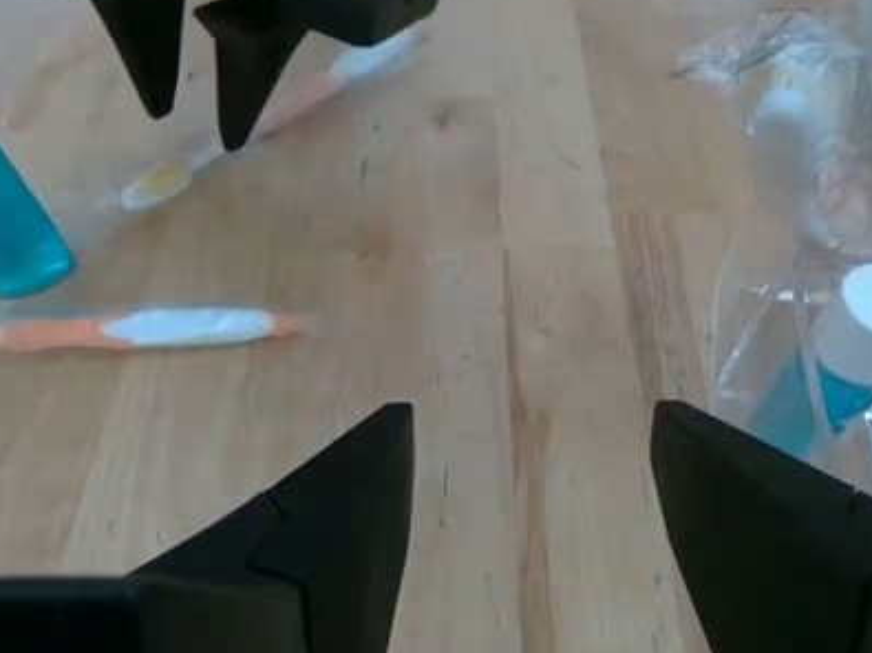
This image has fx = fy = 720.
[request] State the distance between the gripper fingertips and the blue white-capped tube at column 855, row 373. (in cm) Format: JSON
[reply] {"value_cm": 10}
